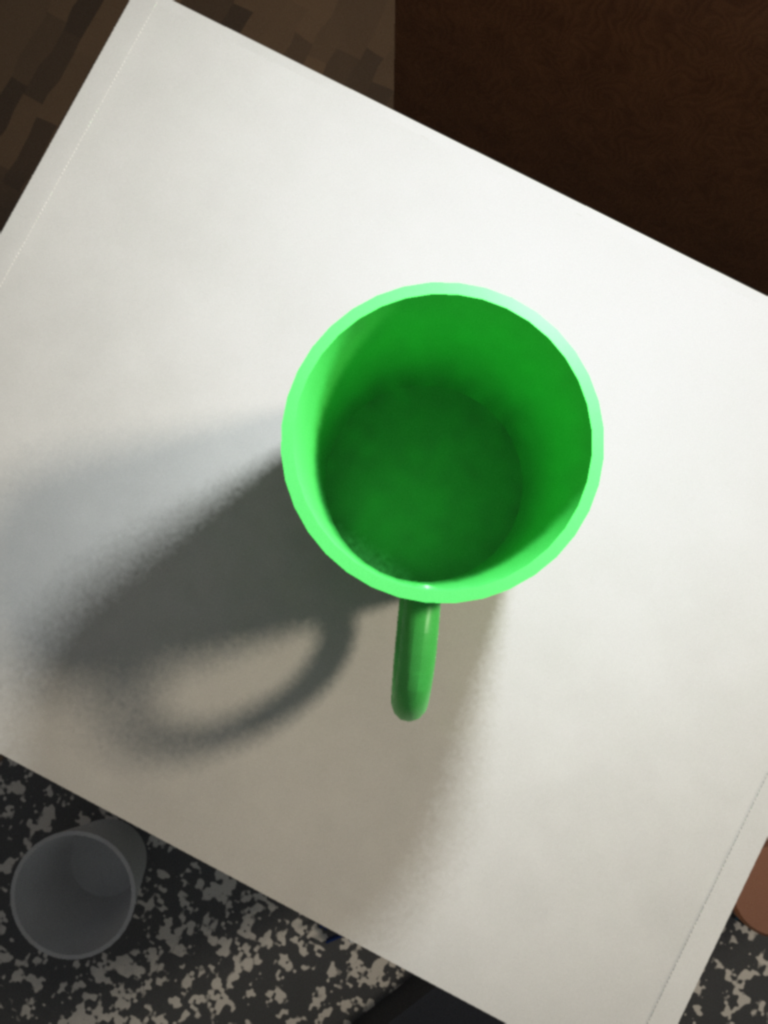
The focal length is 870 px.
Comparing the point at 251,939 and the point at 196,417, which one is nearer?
the point at 196,417

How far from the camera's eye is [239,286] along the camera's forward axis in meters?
0.327

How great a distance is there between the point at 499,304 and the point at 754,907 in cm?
48.3

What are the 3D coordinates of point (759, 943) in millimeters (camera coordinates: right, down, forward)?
(295, 339, 679)

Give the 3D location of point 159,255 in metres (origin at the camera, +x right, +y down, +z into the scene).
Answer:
(-0.085, -0.097, 0.328)

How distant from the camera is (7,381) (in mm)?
326

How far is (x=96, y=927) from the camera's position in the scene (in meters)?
0.638

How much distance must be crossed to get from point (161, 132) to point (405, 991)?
61.9 centimetres

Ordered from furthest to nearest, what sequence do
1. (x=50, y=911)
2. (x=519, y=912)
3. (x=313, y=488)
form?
(x=50, y=911) > (x=519, y=912) > (x=313, y=488)

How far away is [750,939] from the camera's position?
680 mm

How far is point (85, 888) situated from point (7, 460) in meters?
0.485

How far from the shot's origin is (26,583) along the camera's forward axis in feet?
1.053

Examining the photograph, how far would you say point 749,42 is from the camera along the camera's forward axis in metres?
0.556

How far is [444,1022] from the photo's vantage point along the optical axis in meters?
0.674

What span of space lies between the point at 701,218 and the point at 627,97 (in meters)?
0.154

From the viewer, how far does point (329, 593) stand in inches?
12.61

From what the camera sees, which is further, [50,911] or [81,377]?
[50,911]

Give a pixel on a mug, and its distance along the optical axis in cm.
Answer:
(441, 454), 31.9 cm
